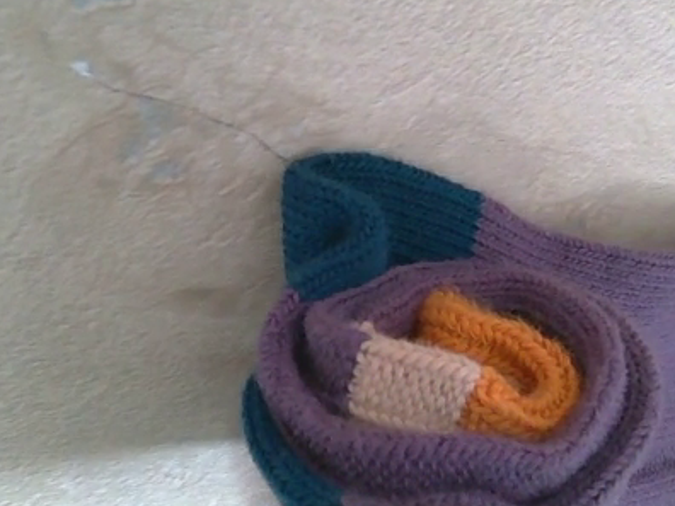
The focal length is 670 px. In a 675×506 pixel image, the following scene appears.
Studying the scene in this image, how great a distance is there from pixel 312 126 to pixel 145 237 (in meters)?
0.027

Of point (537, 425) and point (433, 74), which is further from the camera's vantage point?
point (433, 74)

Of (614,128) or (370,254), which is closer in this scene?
(370,254)

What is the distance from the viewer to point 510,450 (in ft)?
0.226

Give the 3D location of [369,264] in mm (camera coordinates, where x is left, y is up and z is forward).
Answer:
(-4, -2, 87)

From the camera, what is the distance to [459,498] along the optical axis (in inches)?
2.59

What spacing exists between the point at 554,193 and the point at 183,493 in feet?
0.255

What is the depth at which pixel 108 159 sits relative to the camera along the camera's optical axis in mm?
85

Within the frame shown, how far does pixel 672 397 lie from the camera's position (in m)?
0.130

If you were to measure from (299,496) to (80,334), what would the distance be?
0.133 ft

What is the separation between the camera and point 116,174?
0.281ft

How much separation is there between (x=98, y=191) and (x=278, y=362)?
0.032 meters

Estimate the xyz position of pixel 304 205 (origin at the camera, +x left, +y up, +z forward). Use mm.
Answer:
(4, 6, 91)

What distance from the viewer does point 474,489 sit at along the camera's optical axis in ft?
0.221

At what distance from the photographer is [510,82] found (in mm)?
100

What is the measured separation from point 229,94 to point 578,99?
0.055 m

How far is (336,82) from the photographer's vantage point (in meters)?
0.091

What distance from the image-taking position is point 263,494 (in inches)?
4.35

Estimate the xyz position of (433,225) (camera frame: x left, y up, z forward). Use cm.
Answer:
(-1.4, 0.4, 9.5)

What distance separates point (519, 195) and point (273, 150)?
1.63 inches

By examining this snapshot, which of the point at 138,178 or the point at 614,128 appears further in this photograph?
the point at 614,128
